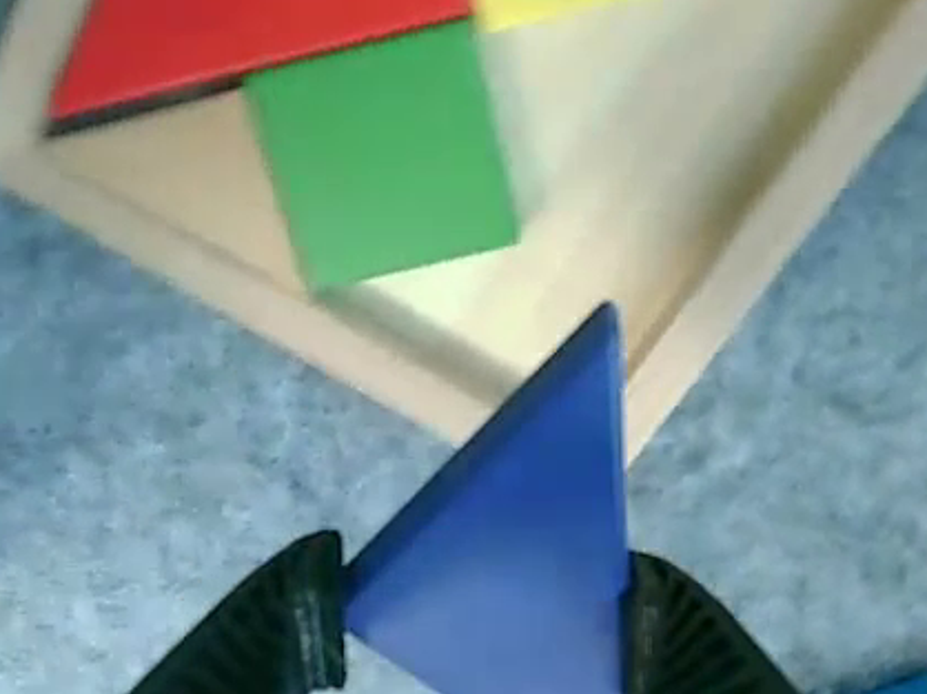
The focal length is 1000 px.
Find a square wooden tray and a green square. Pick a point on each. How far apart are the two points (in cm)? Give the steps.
Square wooden tray: pixel (686, 127), depth: about 16.0 cm
Green square: pixel (380, 145), depth: about 15.5 cm
Difference across the image: about 4.8 cm
Depth difference = 16.0 - 15.5 = 0.5 cm
Distance = sqrt(difference across the image^2 + depth difference^2) = sqrt(4.8^2 + 0.5^2) = 4.8 cm
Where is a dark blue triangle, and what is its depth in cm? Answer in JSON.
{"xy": [489, 588], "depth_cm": 11.5}
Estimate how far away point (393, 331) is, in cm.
17.1
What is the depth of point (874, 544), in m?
0.193
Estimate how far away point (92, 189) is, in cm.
15.9
